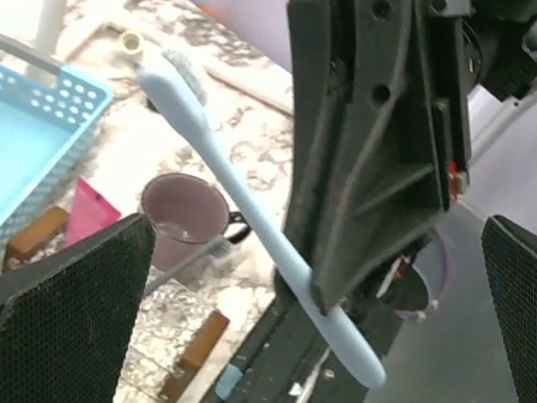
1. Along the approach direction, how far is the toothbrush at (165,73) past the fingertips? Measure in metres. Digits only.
0.021
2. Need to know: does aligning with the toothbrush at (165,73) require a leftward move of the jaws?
Yes
